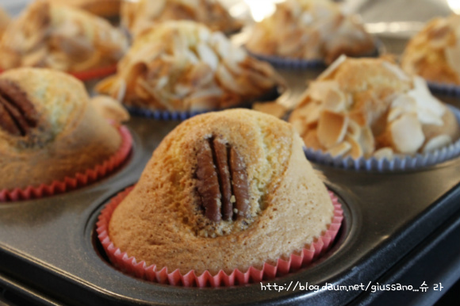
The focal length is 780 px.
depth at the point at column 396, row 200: 0.27 m.
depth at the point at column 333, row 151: 0.30 m.
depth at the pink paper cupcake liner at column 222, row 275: 0.22 m.
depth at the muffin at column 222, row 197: 0.23 m.
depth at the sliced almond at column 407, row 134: 0.30 m.
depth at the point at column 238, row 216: 0.23 m.
